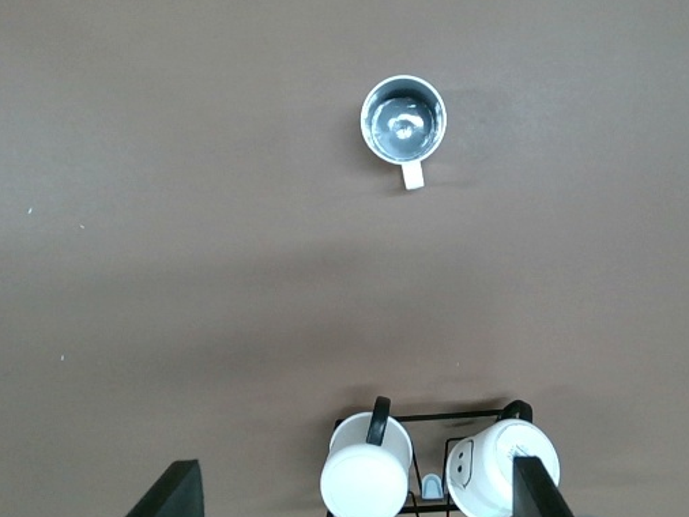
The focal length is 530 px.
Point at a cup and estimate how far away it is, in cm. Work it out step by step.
Location: (364, 480)
Opposite edges: (327, 457), (408, 467)
Size in pixels = √((408 − 327)² + (467 − 457)²) = 82 px
Real size ≈ 8.7 cm
Distance = focal length × real size / size in pixels = 530 × 8.7 / 82 = 56.2 cm
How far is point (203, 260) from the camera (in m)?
0.634
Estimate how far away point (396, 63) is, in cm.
58.5
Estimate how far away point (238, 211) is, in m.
0.622
